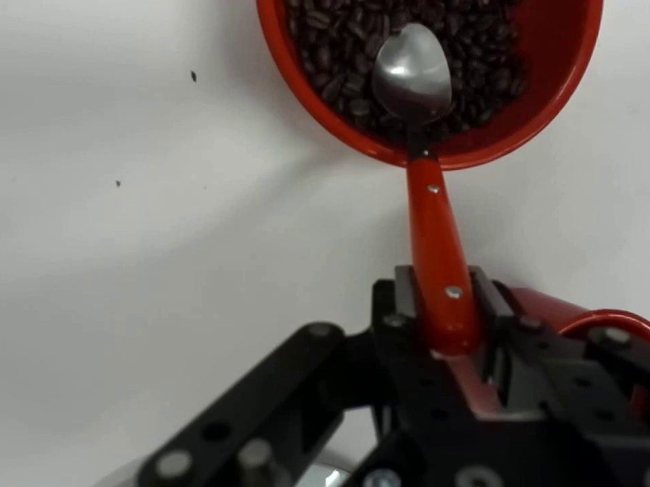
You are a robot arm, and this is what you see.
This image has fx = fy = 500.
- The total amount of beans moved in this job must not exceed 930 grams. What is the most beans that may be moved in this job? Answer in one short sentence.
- No more than 930 grams of beans may be moved.
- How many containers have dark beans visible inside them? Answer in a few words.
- Just one.
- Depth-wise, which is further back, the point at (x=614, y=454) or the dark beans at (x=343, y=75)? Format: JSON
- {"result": "dark beans at (x=343, y=75)"}
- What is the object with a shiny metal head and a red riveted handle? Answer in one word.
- Spoon
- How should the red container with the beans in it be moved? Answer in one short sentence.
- Keep it level and move it slowly so nothing spills out.
